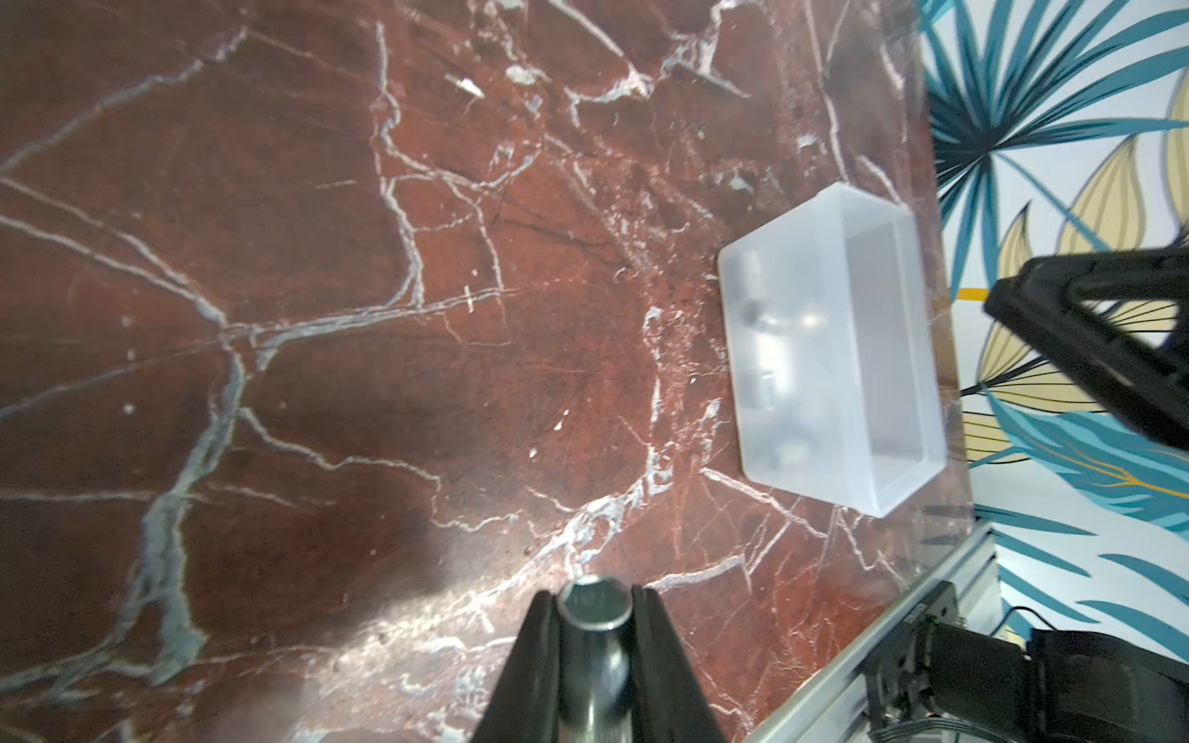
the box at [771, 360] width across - 13 centimetres.
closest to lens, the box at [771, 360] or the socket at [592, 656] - The socket.
